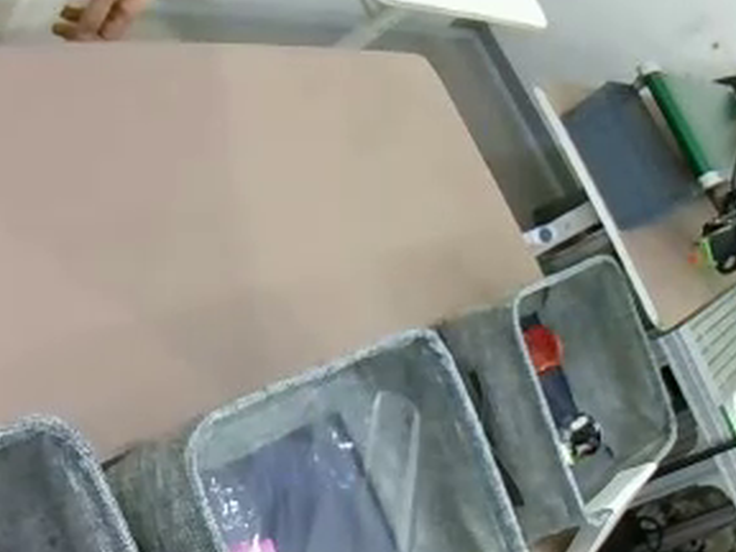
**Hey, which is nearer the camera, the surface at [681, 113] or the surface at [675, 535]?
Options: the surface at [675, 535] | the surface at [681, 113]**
the surface at [681, 113]

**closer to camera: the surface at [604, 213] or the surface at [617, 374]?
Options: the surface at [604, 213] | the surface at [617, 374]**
the surface at [617, 374]

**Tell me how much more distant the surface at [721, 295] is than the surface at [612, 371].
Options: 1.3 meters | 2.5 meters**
1.3 meters

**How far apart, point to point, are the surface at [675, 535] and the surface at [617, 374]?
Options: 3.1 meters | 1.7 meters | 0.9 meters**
1.7 meters

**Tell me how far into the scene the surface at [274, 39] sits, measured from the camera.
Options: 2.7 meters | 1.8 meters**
2.7 meters

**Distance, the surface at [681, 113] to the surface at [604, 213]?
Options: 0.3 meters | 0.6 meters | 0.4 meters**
0.3 meters

